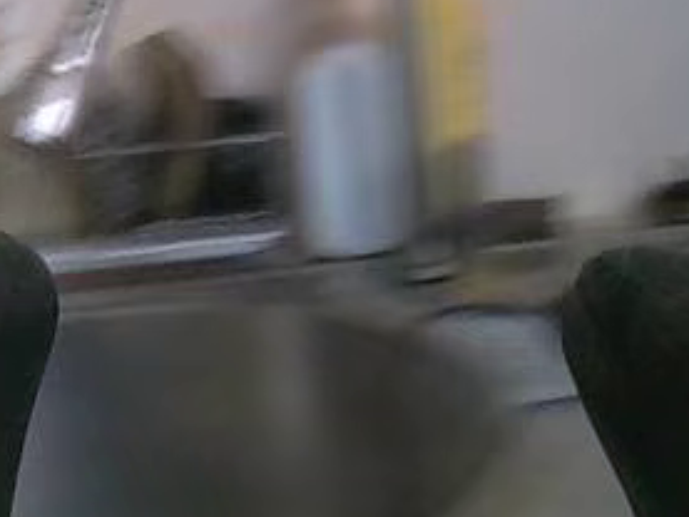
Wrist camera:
### how far is point <307, 398> from point <501, 468> in real life
9.7 inches

### Need depth of point <359, 393> from the camera.
21.7 inches

### Distance between point <292, 70> and point <327, 115> please
2.2 inches

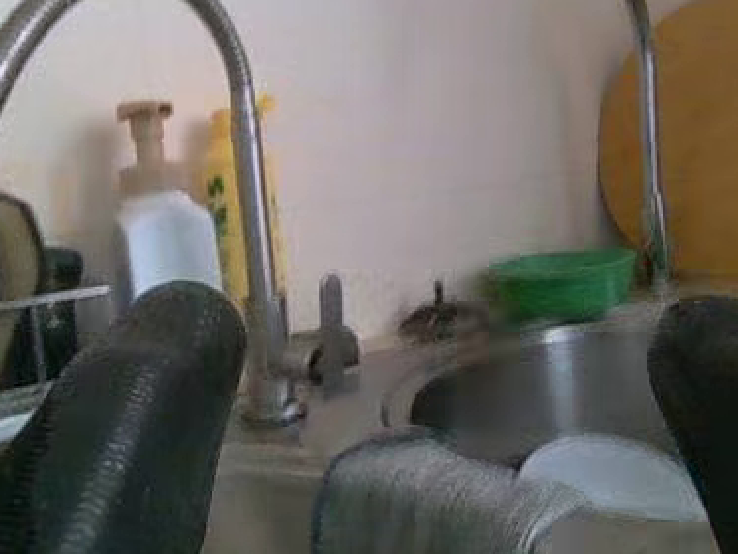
### how far is point <313, 370> from point <244, 353> in real life
14.1 inches

### Need depth of point <167, 521> from the camera.
2.9 inches

### Distance between point <388, 521> and point <382, 163> please
15.0 inches

